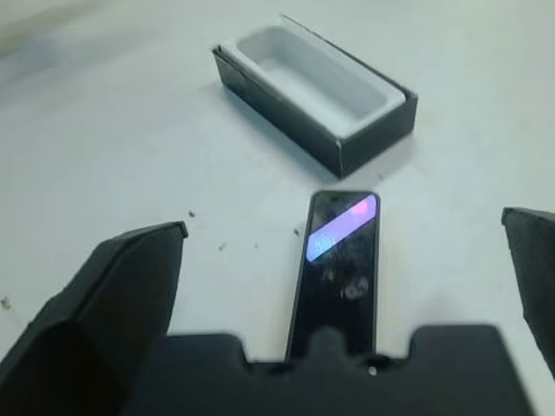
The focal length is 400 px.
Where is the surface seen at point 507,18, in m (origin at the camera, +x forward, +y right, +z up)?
(0.250, 0.151, 0.126)

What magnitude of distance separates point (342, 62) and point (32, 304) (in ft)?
0.570

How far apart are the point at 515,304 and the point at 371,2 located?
0.239 m

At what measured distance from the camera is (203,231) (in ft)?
0.582

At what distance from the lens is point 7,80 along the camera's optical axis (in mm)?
279

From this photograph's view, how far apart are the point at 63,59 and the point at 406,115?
228 mm

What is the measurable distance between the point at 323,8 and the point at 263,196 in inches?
6.84

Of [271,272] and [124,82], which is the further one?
[124,82]

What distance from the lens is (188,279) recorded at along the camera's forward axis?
0.163 meters

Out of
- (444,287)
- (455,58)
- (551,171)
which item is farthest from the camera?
(455,58)

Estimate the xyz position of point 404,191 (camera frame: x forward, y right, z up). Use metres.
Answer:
(0.173, 0.057, 0.008)

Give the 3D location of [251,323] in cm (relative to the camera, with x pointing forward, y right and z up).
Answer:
(14.6, -1.0, -4.2)

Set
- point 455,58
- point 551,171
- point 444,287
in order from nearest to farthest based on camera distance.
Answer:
point 444,287
point 551,171
point 455,58

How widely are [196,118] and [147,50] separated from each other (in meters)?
0.085

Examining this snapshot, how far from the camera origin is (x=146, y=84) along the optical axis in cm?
25.5

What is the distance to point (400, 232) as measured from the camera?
159 millimetres

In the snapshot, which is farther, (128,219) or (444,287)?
(128,219)

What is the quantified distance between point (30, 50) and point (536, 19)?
13.31 inches

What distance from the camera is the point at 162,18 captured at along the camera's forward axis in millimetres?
308

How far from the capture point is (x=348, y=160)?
178 mm

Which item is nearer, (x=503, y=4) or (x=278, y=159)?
(x=278, y=159)

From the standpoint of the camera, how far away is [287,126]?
0.661ft

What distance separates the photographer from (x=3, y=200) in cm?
20.9
